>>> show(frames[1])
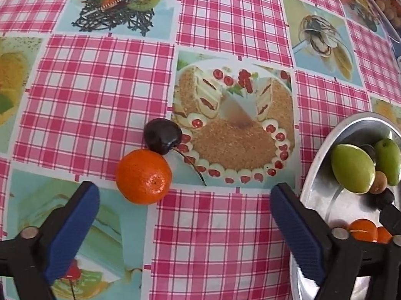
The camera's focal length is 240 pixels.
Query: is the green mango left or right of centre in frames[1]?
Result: right
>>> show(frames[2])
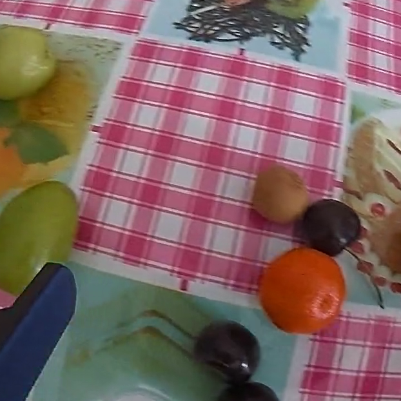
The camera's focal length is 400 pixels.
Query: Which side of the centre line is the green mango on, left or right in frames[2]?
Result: left
